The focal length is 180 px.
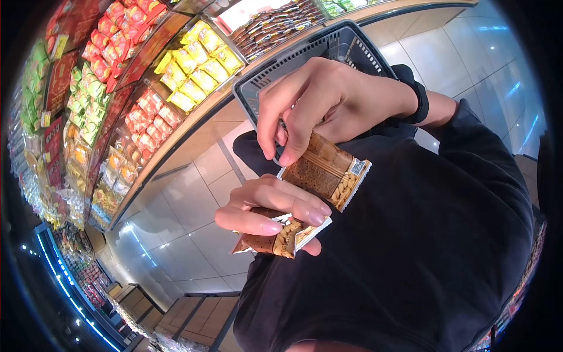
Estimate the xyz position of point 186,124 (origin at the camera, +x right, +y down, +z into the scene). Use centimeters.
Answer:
(-36.5, -20.9, 64.9)

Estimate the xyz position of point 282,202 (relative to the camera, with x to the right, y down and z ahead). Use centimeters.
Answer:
(0.5, 2.1, 13.9)

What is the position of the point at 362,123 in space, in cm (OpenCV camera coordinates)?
(7.6, -4.7, 14.1)

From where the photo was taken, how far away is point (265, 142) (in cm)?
15.2

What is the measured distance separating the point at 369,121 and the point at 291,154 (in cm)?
7.8

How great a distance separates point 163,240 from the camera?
5.711ft

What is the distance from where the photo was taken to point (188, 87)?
50.7 cm

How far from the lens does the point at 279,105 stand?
0.429ft

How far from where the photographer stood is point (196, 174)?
139.0 cm

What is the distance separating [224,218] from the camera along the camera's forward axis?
0.441 ft

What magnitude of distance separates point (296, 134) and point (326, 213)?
80 millimetres

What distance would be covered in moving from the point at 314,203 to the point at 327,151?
48mm

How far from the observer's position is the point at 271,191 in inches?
5.68

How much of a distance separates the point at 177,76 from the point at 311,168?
0.59m

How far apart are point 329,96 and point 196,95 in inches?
22.11

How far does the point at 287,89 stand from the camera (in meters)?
0.12

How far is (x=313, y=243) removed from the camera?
0.495 ft
